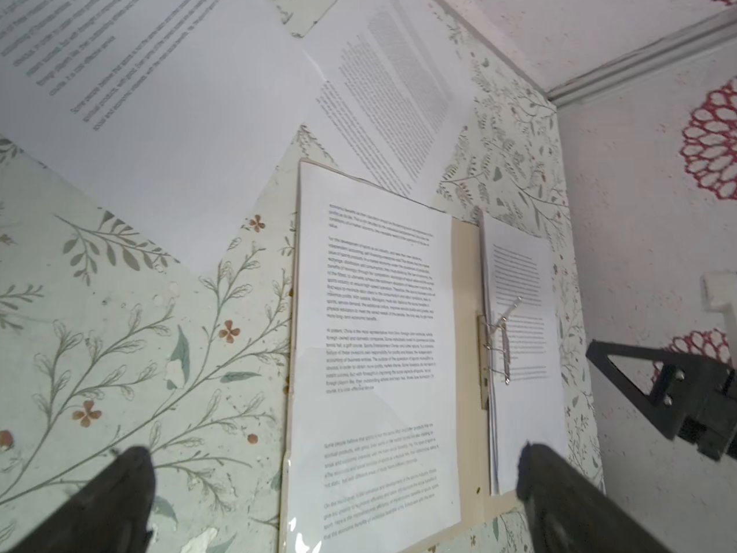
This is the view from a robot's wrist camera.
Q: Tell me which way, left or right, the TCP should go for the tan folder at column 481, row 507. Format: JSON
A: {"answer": "right"}
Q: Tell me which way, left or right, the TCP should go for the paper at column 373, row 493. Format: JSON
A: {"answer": "right"}
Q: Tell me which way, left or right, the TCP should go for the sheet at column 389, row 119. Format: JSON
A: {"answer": "right"}
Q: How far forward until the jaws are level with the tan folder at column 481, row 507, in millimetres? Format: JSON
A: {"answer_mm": 190}
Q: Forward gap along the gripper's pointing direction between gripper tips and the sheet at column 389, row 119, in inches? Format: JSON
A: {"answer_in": 14.4}
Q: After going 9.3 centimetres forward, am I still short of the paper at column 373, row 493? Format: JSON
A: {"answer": true}
